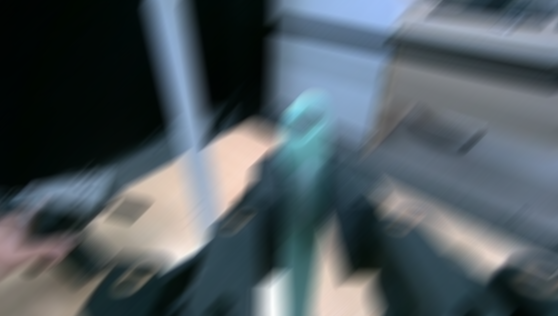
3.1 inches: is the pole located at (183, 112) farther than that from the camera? yes
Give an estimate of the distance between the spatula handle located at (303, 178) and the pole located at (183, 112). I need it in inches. 4.6
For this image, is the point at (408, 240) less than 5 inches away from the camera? yes
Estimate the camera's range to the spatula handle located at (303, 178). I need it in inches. 4.0
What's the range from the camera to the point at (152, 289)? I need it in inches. 2.1
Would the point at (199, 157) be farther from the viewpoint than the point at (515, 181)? no
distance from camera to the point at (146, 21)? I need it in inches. 50.8
